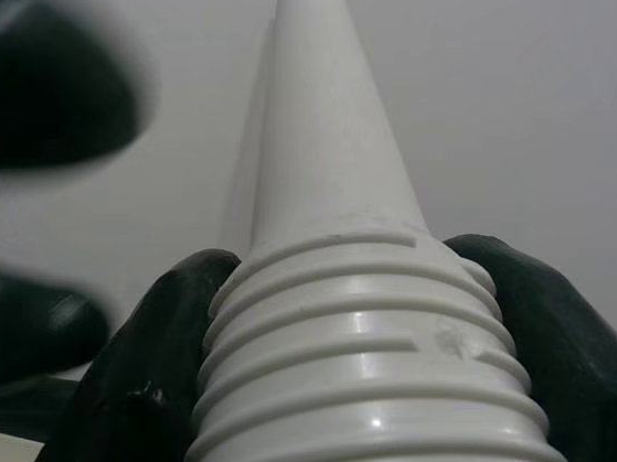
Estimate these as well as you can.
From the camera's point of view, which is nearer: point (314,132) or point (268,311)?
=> point (268,311)
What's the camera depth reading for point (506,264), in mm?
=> approx. 75 millimetres
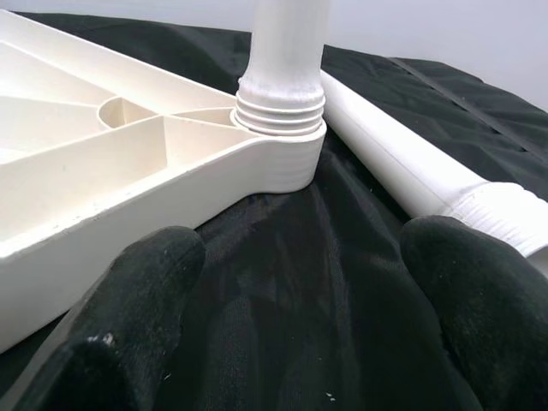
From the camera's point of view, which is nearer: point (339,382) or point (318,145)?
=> point (339,382)
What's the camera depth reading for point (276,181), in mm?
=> approx. 190 millimetres
